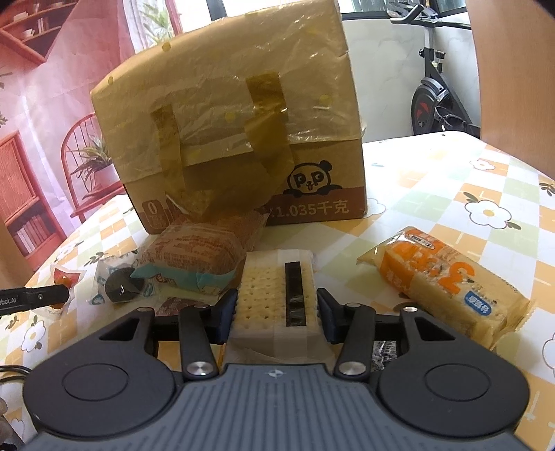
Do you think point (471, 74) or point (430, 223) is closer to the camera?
point (430, 223)
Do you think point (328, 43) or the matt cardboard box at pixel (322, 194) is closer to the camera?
point (328, 43)
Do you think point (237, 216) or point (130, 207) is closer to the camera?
point (237, 216)
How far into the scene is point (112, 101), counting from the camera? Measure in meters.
0.23 m
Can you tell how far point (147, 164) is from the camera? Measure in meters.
0.27 m
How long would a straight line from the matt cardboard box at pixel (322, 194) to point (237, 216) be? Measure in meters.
0.08 m
